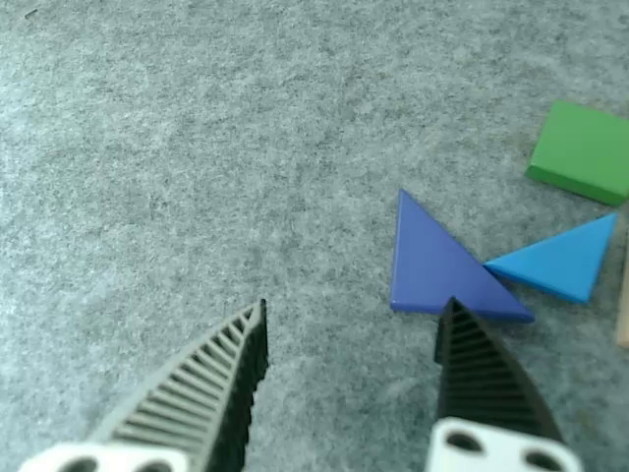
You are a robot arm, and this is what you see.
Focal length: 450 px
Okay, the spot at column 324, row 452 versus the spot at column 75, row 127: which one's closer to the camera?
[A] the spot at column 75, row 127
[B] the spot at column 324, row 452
B
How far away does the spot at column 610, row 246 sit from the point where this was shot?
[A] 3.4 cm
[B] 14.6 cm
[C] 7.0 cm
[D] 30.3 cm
B
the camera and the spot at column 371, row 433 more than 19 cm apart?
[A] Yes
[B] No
B
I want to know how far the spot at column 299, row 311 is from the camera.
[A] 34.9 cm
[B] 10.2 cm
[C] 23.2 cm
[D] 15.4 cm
D
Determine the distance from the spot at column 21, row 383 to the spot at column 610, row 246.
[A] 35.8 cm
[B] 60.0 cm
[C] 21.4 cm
C
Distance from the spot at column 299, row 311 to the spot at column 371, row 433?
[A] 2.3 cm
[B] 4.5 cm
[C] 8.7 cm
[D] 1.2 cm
B
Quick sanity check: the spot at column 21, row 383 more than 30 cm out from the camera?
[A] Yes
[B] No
B
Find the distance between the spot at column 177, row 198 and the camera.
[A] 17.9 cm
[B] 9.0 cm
A
